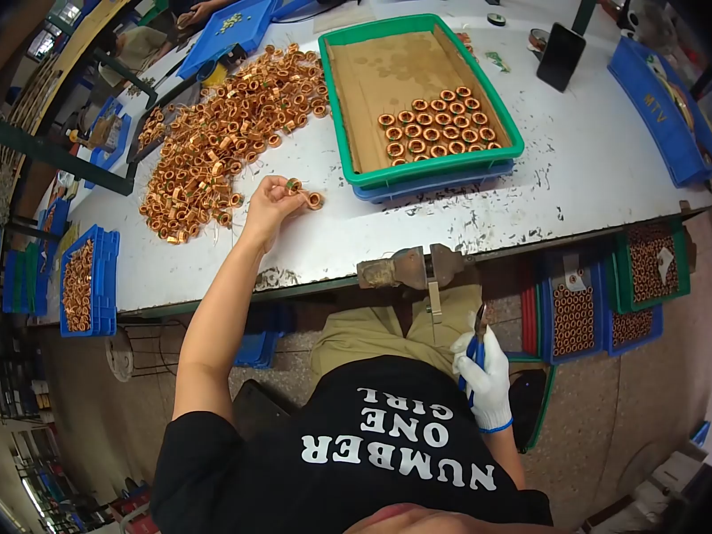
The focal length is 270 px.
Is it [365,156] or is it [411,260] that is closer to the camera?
[411,260]

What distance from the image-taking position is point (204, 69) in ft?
1.827

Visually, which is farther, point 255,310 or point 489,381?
point 255,310

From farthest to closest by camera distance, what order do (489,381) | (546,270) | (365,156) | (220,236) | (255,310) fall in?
(255,310)
(546,270)
(220,236)
(365,156)
(489,381)

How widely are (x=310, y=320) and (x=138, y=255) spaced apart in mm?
775

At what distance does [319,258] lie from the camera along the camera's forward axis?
439 mm

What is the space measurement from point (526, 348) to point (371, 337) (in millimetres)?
769

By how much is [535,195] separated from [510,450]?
1.337 ft

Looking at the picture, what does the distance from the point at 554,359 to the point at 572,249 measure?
378 millimetres

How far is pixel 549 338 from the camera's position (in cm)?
70.7

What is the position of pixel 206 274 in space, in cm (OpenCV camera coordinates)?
(-29.8, 1.4, 49.0)

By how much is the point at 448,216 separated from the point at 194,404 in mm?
434

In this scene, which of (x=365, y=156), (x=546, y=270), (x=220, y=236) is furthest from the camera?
(x=546, y=270)

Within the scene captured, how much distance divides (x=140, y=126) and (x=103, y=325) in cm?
71.5

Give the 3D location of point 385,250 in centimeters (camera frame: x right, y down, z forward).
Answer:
(4.5, -2.5, 41.9)

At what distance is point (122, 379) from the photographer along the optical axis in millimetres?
904

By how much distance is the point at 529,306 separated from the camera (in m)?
0.895

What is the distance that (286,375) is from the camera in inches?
46.81

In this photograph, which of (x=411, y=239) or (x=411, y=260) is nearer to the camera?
(x=411, y=260)

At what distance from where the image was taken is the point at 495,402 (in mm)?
288

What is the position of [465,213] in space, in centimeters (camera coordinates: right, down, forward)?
(17.2, -8.4, 39.9)

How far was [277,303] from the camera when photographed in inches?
41.72

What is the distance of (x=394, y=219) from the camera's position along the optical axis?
424 millimetres
